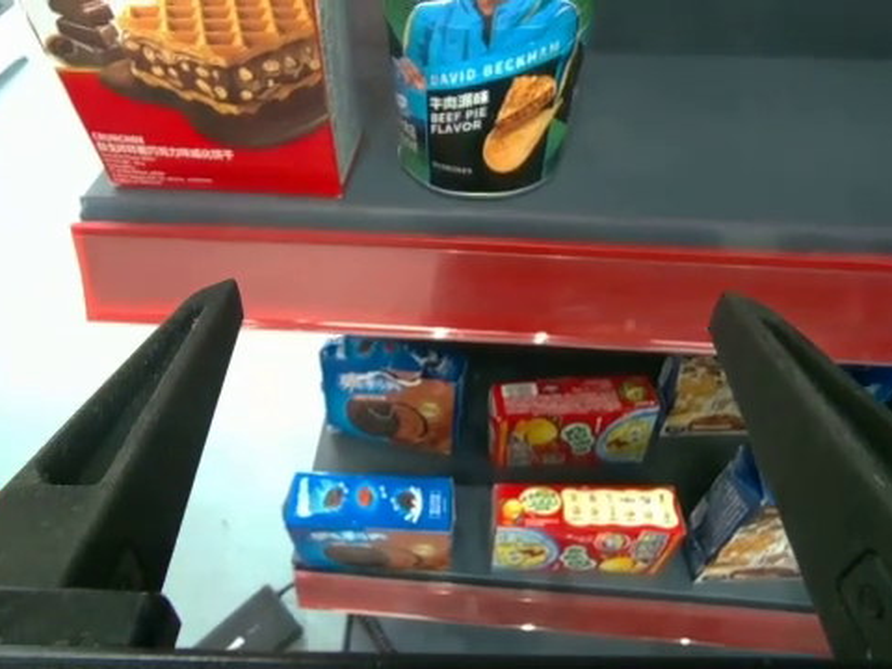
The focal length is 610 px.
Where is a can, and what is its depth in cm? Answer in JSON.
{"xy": [487, 54], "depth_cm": 18.7}
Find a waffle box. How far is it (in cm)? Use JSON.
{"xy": [207, 80], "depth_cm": 19.6}
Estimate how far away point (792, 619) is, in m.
0.493
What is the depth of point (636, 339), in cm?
22.9
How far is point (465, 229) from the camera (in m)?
0.221
